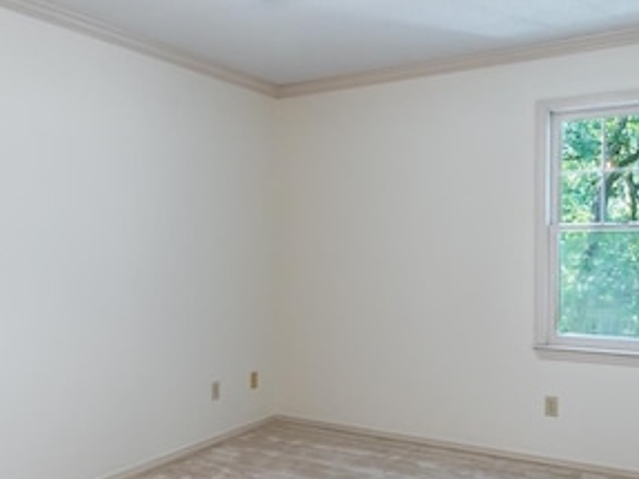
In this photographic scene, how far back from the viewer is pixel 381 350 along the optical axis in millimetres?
4283

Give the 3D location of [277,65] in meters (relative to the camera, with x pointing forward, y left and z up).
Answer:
(4.18, 0.27, 1.14)

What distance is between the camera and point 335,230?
4505 mm

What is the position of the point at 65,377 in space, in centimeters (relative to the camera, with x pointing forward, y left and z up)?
(326, 131, -72)

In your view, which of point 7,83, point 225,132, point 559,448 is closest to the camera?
point 7,83

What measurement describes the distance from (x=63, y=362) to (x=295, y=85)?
2.52 metres

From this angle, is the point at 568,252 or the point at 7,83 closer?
the point at 7,83

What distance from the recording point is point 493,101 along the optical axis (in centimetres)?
390

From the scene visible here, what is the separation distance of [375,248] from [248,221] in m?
0.94

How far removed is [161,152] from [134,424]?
1603mm

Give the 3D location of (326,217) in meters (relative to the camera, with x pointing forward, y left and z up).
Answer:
(4.55, -0.06, 0.16)

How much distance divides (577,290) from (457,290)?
0.72 metres

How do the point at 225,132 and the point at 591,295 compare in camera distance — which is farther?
the point at 225,132

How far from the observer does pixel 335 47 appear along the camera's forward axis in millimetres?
3797

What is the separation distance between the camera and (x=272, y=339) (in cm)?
473

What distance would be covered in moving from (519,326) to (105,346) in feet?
7.93

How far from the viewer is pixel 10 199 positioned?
3.04 meters

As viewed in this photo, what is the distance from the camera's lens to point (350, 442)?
4.15m

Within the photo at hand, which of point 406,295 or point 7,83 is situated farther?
point 406,295

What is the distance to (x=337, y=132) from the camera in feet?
14.8

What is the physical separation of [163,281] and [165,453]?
104 cm

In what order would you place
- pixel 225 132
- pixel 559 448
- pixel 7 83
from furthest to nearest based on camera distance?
pixel 225 132 > pixel 559 448 > pixel 7 83

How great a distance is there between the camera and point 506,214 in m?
3.85
